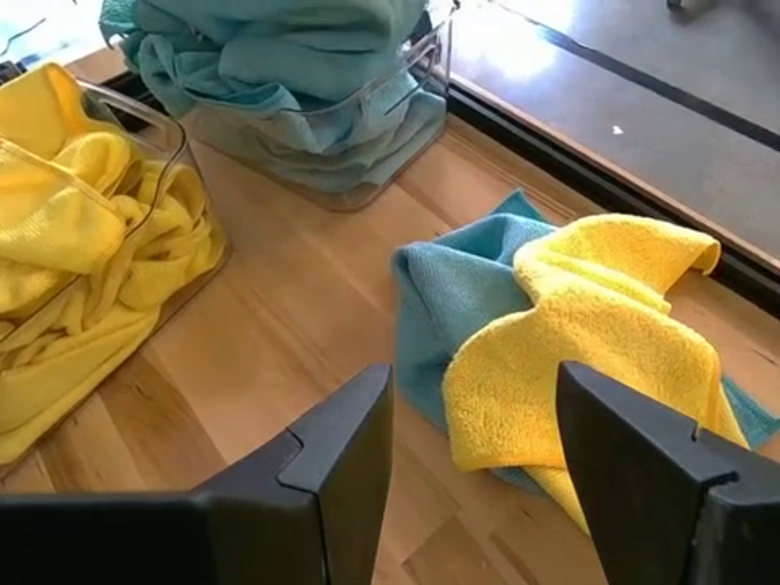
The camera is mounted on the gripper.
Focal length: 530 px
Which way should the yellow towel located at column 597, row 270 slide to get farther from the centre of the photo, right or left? right
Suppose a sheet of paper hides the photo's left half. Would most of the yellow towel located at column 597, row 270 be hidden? no
